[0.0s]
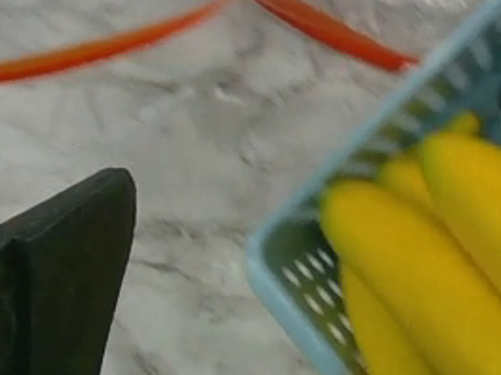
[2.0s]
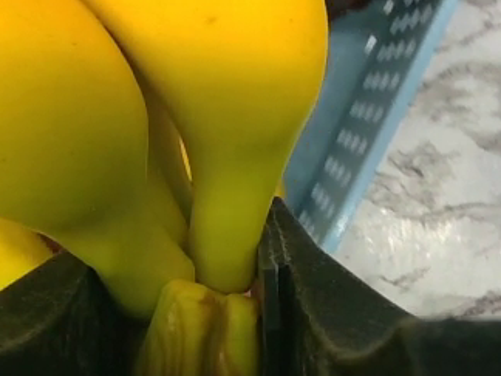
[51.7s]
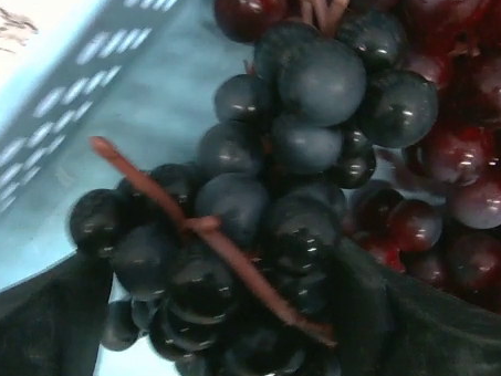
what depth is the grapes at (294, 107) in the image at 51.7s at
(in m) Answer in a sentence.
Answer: The grapes at (294, 107) in the image at 51.7s is at a depth of 0.10 m.
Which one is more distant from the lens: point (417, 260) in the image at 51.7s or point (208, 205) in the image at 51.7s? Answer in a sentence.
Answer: Of point (417, 260) in the image at 51.7s and point (208, 205) in the image at 51.7s, the more distant from the viewpoint is point (417, 260) in the image at 51.7s.
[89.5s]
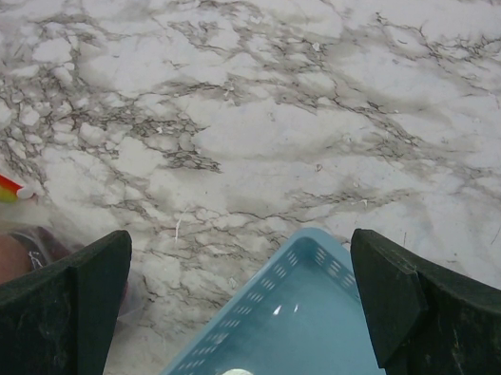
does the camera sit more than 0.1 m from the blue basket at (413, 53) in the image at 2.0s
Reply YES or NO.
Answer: YES.
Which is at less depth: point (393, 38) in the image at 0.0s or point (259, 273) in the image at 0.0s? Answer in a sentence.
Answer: Of point (393, 38) in the image at 0.0s and point (259, 273) in the image at 0.0s, the one in front from the camera's view is point (259, 273) in the image at 0.0s.
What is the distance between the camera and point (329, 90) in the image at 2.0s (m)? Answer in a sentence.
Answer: The z-distance from the camera to point (329, 90) in the image at 2.0s is 0.31 m.
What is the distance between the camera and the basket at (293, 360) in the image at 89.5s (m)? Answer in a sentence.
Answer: Measured from the camera, the basket at (293, 360) in the image at 89.5s is 0.33 m away.
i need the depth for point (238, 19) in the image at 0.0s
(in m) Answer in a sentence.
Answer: Along the camera's viewing axis, point (238, 19) in the image at 0.0s is 0.40 m out.
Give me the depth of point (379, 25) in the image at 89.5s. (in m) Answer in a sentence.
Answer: From the lens, point (379, 25) in the image at 89.5s is about 0.43 m away.
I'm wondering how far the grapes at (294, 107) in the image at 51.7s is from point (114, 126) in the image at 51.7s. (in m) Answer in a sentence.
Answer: The direct distance between point (114, 126) in the image at 51.7s and the grapes at (294, 107) in the image at 51.7s works out to 0.09 m.
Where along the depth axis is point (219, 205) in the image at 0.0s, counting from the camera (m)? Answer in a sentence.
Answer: Measured from the camera, point (219, 205) in the image at 0.0s is 0.40 m away.
